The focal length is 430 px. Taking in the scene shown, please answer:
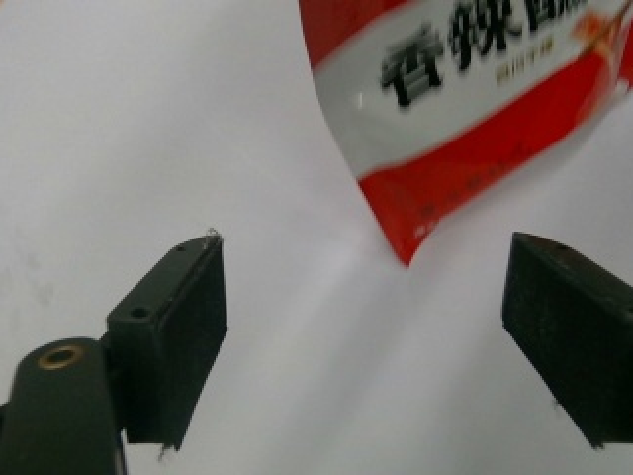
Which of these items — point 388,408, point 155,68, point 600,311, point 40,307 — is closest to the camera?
point 600,311

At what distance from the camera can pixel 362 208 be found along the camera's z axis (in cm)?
23.5

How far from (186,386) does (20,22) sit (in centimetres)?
34.1

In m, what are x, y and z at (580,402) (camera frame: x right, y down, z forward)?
(0.048, 0.030, 0.077)

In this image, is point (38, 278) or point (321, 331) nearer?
point (321, 331)

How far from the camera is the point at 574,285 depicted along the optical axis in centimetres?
7.8

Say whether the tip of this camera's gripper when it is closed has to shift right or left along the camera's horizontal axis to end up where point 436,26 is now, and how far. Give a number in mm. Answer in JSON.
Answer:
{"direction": "right", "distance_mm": 29}

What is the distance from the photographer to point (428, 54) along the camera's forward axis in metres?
0.147

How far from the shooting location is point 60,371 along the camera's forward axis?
63 mm

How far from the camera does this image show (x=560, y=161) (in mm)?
225

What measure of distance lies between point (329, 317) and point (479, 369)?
77 mm

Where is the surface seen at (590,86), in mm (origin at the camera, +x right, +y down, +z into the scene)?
(115, -64, 178)

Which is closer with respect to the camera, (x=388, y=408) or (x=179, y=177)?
(x=388, y=408)

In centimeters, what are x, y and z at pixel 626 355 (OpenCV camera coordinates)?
(4.9, 1.9, 6.7)

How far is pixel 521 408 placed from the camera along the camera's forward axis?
0.648ft

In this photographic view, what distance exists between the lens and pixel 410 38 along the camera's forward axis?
0.466 ft

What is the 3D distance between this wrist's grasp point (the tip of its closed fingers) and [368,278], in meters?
0.113

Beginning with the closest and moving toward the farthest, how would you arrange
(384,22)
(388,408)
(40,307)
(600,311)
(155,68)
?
(600,311) < (384,22) < (388,408) < (40,307) < (155,68)

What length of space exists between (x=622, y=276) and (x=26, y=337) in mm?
320

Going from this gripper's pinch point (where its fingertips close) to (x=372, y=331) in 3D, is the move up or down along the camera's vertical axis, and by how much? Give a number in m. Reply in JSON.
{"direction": "down", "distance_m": 0.040}

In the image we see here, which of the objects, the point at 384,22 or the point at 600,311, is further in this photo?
the point at 384,22

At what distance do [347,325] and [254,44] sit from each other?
18.3 centimetres

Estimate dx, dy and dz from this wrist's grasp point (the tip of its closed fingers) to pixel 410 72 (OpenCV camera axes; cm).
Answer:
(2.2, -6.5, 3.6)

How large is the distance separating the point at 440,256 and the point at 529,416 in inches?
3.33

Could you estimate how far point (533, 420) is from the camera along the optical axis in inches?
7.68

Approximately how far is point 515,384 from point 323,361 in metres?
0.092

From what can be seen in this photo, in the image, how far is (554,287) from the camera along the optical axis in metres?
0.084
